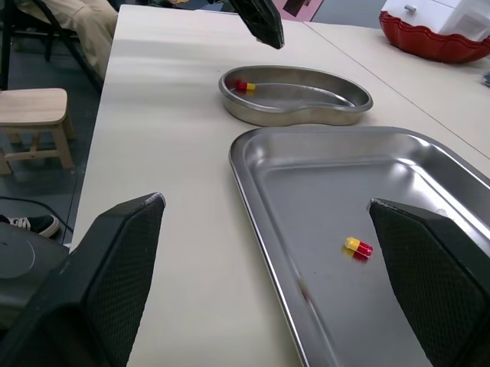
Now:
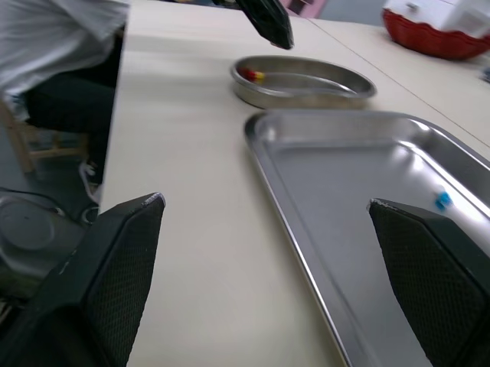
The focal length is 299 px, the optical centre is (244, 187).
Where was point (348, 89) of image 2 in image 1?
[345, 100]
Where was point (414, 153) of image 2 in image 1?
[413, 171]
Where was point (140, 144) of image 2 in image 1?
[119, 169]
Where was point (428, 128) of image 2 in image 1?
[428, 144]
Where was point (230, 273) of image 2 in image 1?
[208, 324]
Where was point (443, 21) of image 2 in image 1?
[442, 24]
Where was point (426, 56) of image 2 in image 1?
[424, 59]
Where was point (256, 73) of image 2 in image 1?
[247, 84]
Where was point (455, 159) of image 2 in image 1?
[456, 177]
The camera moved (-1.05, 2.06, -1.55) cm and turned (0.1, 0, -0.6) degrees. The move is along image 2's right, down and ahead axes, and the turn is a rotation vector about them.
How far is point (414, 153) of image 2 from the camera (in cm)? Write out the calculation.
In image 1: (413, 171)
Lens distortion: small
Corrected for the turn = (413, 171) rotated by (-0.1, 0, 0.6) degrees = (413, 173)
Shift in y = 173 - 153 = 20 px
Pixels from centre = 173 - 187 = -14 px
Depth = (focal length * move down - pixels from centre * move ahead) / shift = (299 * 2.06 - (-14) * (-1.55)) / 20 = (615.94 - 21.7) / 20 = 594.24 / 20 = 29.7 cm
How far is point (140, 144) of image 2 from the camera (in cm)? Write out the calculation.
In image 1: (119, 169)
Lens distortion: small
Corrected for the turn = (119, 169) rotated by (-0.1, 0, 0.6) degrees = (119, 168)
Shift in y = 168 - 144 = 24 px
Pixels from centre = 168 - 187 = -19 px
Depth = (focal length * move down - pixels from centre * move ahead) / shift = (299 * 2.06 - (-19) * (-1.55)) / 24 = (615.94 - 29.45) / 24 = 586.49 / 24 = 24.4 cm
